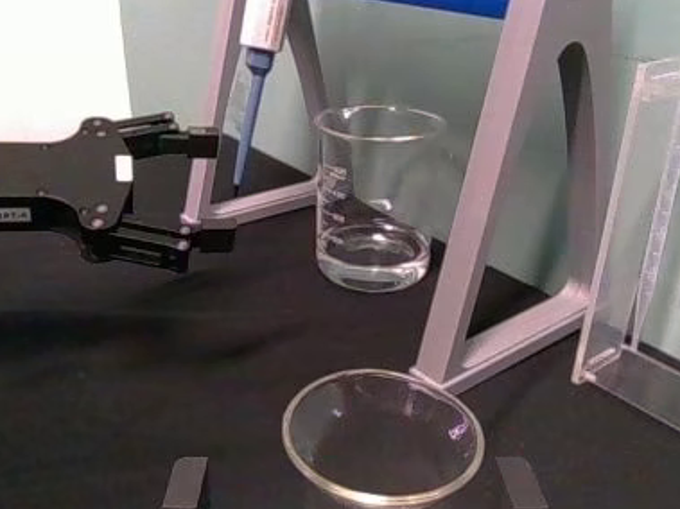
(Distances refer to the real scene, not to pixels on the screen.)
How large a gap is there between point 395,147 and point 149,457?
0.799 feet

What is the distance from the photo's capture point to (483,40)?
0.51 meters

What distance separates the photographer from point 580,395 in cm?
40.9

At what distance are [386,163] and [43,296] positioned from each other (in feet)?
0.83

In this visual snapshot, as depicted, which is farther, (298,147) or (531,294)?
(298,147)

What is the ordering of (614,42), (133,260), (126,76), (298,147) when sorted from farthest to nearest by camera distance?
(126,76) → (298,147) → (614,42) → (133,260)

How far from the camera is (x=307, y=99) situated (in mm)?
634

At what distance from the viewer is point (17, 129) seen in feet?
3.17

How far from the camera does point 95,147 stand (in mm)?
367

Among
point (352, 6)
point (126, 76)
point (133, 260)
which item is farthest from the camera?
point (126, 76)

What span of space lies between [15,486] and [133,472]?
55 mm

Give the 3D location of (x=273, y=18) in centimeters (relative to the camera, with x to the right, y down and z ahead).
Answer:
(-4.5, -16.0, 47.8)

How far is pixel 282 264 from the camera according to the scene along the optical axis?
544 mm

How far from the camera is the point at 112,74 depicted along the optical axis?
100.2cm

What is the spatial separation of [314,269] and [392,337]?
10.4cm

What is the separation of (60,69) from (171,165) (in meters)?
0.35

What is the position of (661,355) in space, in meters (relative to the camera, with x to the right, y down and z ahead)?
(0.200, 0.063, 0.444)

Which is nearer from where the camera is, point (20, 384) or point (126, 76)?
point (20, 384)

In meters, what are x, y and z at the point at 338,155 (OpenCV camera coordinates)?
(-0.002, -0.067, 0.473)

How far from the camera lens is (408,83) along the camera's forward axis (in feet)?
1.89

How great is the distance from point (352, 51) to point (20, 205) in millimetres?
358

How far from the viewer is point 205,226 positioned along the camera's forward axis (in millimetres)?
354

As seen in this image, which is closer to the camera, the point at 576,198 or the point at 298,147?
the point at 576,198
